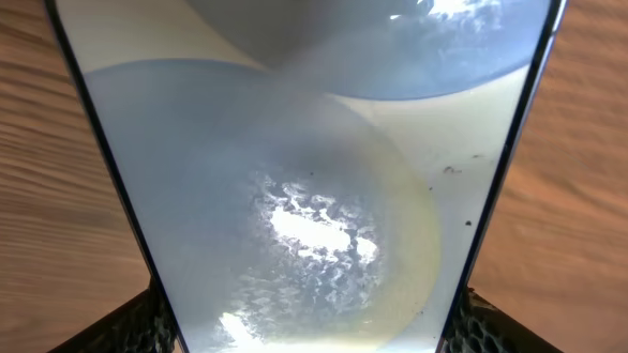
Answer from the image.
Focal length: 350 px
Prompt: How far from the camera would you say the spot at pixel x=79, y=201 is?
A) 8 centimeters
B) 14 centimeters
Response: B)

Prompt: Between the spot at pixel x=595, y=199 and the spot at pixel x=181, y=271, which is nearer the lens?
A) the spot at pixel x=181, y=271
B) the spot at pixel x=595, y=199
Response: A)

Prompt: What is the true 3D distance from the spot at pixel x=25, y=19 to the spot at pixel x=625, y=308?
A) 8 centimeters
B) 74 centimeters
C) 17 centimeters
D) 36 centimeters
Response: D)

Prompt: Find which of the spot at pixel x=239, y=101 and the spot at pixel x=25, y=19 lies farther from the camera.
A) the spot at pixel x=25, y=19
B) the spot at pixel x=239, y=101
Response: A)

